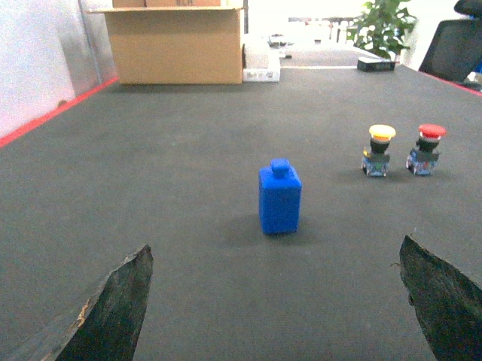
Question: If the arm swaps the places of the big blue plastic block at [280, 183] and the red strip, which way does the big blue plastic block at [280, 183] travel in the image, left or right?
Answer: left

Question: If the red strip and the big blue plastic block at [280, 183] swapped places, would the red strip look bigger to the camera afterward?
Answer: yes

Question: Which side of centre, left or right, is the only one the red strip is present in?
Answer: left

Question: If a background remover erased everything farther away than the nearer of the big blue plastic block at [280, 183] and the red strip, would the big blue plastic block at [280, 183] survive?
Answer: yes

Question: If you index the photo as a matrix with rows counted from the top, does the red strip sit in an earlier row than the big blue plastic block at [280, 183]?
Answer: yes

